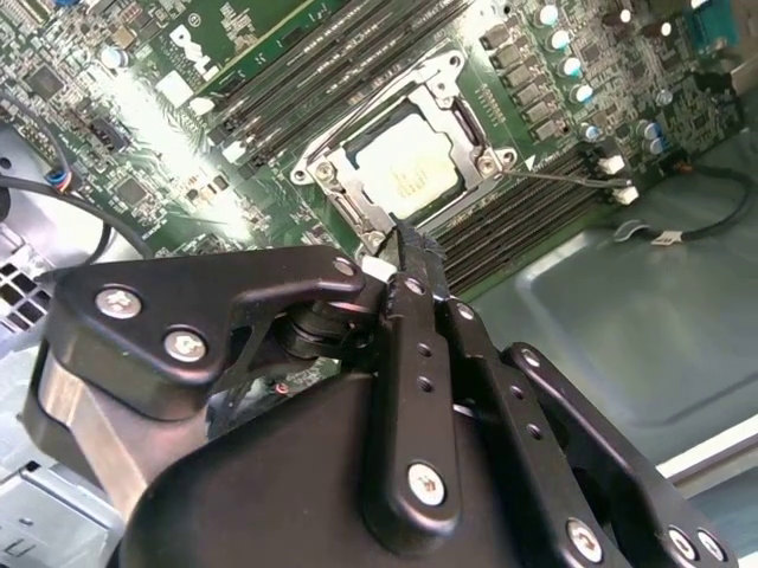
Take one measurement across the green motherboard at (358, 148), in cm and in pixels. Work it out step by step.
Real size ~ 33.3 cm
Opposite edges: (65, 148), (708, 148)
Size in the image = 708 - 65 = 643 px
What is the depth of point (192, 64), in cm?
21.5
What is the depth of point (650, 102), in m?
0.239
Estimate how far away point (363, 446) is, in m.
0.072
